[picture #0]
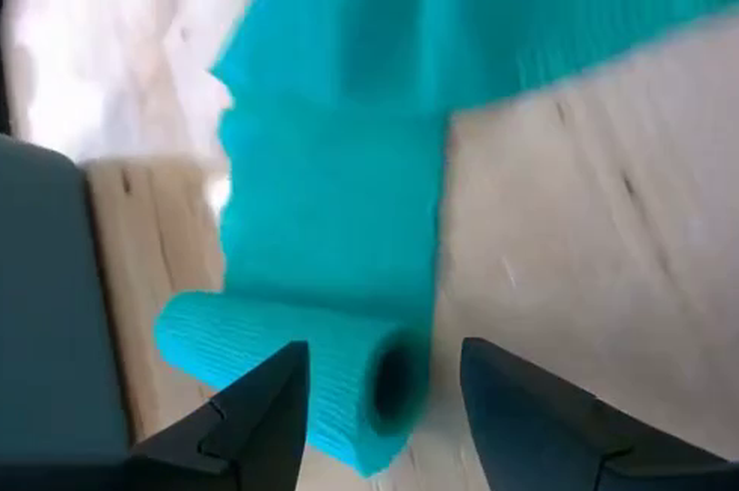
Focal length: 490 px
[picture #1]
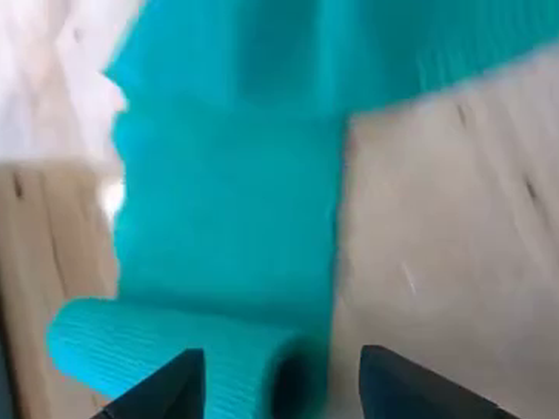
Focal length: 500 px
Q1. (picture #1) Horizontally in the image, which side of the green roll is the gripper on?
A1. right

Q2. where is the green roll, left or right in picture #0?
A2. left

